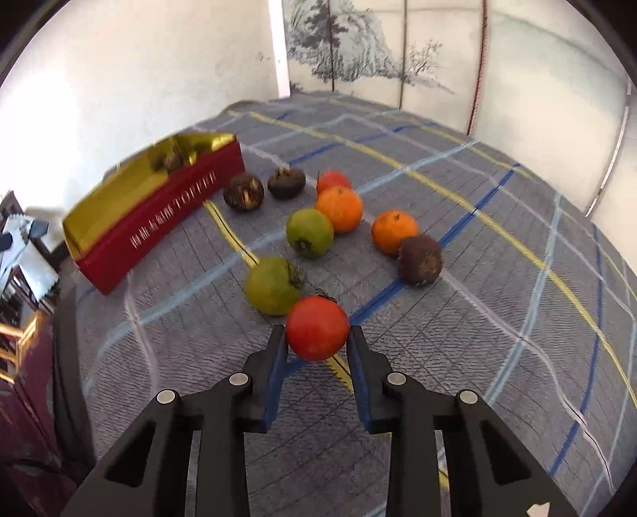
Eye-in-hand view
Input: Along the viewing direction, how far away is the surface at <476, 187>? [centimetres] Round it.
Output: 26 centimetres
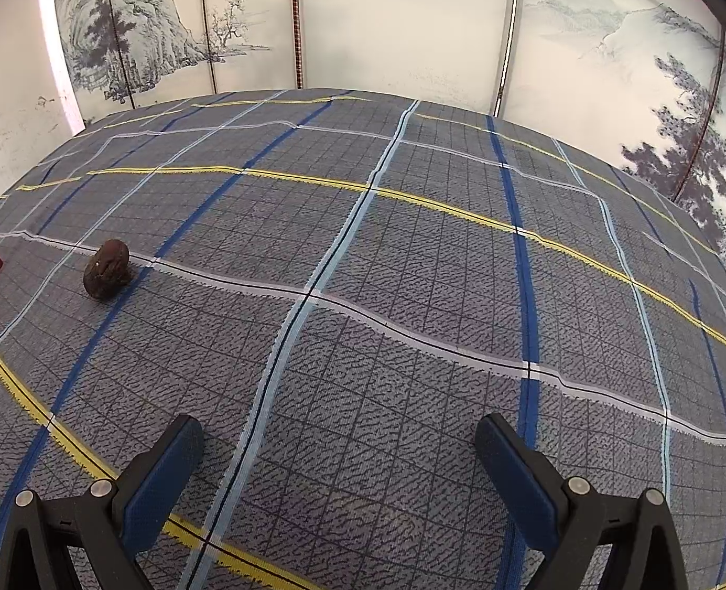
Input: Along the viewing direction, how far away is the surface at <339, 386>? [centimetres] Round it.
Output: 12 centimetres
